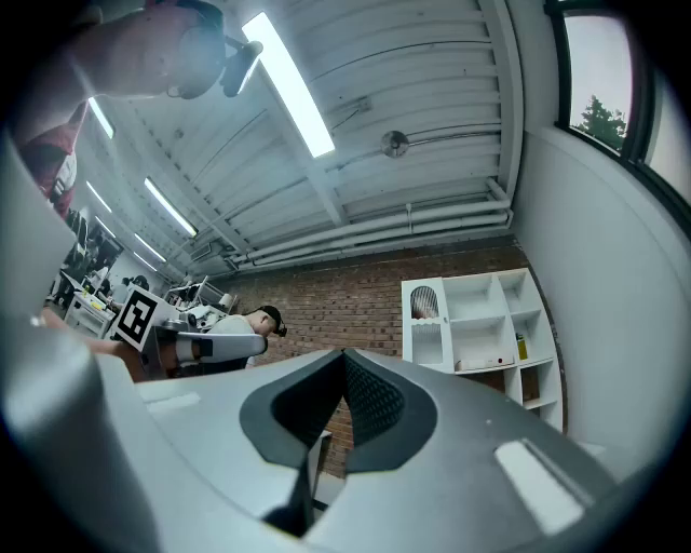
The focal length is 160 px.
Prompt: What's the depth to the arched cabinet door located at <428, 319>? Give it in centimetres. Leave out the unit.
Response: 97.1

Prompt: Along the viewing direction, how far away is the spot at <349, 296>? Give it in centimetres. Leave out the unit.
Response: 171.5

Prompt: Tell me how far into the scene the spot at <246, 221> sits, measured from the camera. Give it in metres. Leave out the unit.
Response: 2.323

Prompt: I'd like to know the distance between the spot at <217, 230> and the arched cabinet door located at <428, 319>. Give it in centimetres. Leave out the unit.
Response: 312.6

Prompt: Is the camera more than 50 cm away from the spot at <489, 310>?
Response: Yes

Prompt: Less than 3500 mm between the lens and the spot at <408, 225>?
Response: Yes

